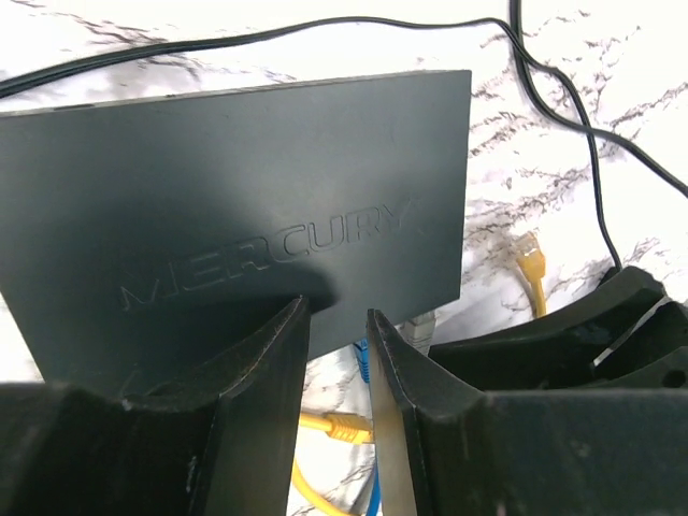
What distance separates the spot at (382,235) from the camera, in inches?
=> Roughly 6.3 in from the viewpoint.
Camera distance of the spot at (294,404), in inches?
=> 4.7 in or so.
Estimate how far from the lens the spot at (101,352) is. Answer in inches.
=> Looks like 4.8 in.
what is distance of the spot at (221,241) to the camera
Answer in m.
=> Maybe 0.128 m.
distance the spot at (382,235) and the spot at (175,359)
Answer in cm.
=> approx 8.4 cm
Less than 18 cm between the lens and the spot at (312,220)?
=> yes
